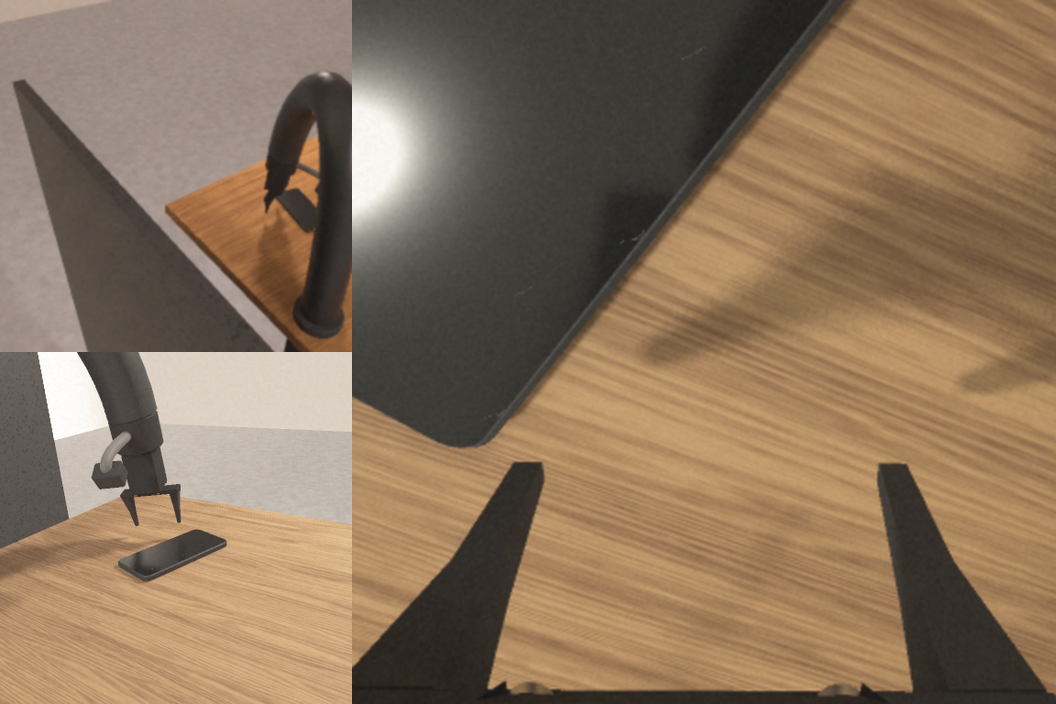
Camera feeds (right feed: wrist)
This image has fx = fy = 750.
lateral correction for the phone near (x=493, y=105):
left
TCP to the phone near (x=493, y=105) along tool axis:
0.010 m
